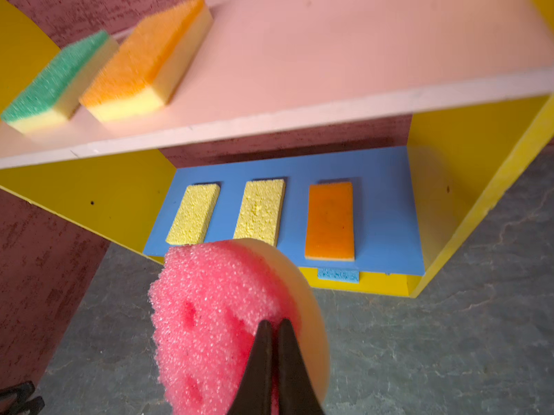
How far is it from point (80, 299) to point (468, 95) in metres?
0.96

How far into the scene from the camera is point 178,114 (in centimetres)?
15.4

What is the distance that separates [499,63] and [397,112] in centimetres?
3.9

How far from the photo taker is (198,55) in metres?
0.19

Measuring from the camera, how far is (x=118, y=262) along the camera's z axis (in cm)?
66.9

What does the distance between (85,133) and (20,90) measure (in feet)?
0.74

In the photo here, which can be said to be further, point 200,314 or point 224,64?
point 224,64

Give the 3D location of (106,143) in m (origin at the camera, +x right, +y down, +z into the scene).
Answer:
(-0.129, -0.046, 0.171)

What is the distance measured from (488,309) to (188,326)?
18.62 inches

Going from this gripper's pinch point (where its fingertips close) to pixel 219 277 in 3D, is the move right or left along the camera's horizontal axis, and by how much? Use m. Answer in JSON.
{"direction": "left", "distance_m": 0.022}

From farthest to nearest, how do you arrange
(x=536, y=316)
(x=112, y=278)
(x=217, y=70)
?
1. (x=112, y=278)
2. (x=536, y=316)
3. (x=217, y=70)

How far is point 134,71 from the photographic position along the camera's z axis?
16.1 centimetres

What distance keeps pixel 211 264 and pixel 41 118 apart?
235mm

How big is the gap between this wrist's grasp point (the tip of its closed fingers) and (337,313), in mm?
388

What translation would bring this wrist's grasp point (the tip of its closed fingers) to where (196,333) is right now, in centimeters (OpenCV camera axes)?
(-3.1, 0.3, 0.6)

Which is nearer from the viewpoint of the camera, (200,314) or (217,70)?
(200,314)

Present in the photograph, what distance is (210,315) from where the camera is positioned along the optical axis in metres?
0.10

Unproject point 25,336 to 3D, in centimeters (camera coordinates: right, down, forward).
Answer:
(-64.3, 30.9, 58.5)

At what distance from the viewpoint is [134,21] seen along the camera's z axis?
1.315ft

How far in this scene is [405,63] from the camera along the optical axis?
11.3cm

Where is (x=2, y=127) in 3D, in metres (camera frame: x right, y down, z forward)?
(-0.318, -0.088, 0.259)

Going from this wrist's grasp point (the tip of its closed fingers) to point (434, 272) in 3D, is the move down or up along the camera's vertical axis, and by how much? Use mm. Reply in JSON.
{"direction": "down", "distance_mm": 26}

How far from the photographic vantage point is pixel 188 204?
46.5cm

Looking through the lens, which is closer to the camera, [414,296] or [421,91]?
[421,91]

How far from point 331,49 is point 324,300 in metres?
0.41

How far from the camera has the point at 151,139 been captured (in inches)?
6.29

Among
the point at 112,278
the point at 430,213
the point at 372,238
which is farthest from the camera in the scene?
the point at 112,278
